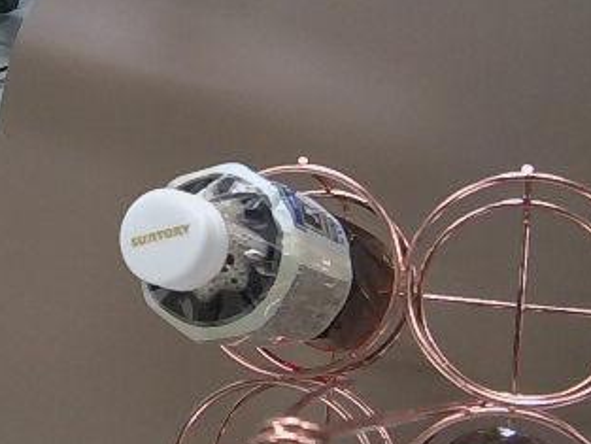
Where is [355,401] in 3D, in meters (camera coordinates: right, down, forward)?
(0.032, 0.098, 0.486)

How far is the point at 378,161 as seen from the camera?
1.681 feet

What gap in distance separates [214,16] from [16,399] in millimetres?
269

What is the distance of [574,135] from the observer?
497 mm

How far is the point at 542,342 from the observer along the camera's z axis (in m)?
0.49

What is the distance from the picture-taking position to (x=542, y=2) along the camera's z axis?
50.5 cm

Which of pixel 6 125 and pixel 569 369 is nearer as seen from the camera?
pixel 569 369

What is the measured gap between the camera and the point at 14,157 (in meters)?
0.55

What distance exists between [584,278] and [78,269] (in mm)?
290

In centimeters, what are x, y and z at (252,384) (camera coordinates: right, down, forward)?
(-2.5, 9.2, 50.0)

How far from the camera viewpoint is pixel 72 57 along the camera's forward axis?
21.54 inches

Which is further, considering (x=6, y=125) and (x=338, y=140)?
(x=6, y=125)

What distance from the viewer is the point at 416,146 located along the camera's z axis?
510mm

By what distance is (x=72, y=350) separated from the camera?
0.53 m

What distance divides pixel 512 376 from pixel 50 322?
0.27 m

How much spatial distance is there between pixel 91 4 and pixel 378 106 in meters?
0.19

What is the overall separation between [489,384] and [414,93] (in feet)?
0.55

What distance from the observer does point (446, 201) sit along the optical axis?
1.639 feet

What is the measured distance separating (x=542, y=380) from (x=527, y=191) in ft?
0.33

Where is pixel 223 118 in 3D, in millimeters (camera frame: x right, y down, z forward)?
(-43, -63, 529)
